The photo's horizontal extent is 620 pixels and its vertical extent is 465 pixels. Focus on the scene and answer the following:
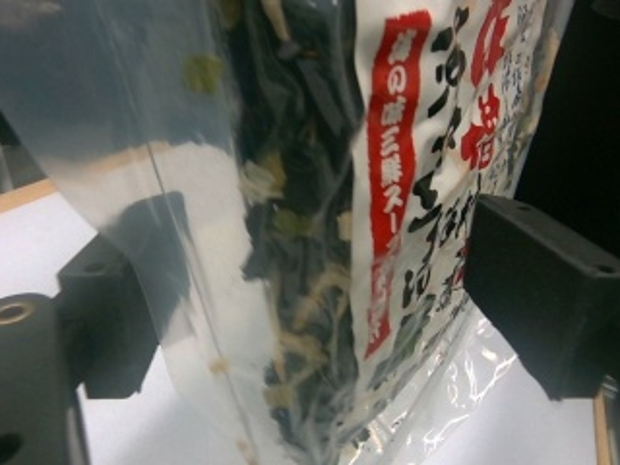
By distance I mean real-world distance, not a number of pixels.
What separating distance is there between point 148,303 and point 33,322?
24 mm

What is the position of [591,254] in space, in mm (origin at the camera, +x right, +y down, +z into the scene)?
(50, 4, 75)

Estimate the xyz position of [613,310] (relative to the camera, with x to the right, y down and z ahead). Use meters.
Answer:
(0.051, 0.013, 0.071)

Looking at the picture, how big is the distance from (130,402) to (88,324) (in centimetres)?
19.8

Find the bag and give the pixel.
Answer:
(324, 194)

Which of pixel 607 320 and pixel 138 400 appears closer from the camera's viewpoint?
pixel 607 320

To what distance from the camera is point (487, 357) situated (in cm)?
30.2

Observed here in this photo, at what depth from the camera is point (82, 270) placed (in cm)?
7.1

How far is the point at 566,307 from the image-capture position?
7.5 centimetres

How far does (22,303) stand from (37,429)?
28mm

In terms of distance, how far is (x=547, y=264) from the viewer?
0.079 m

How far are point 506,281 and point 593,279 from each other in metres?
0.022

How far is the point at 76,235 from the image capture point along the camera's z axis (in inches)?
14.79

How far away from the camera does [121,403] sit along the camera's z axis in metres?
0.239

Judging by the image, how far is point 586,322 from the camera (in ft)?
0.236

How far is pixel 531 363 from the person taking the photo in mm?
84

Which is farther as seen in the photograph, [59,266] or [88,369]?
[59,266]
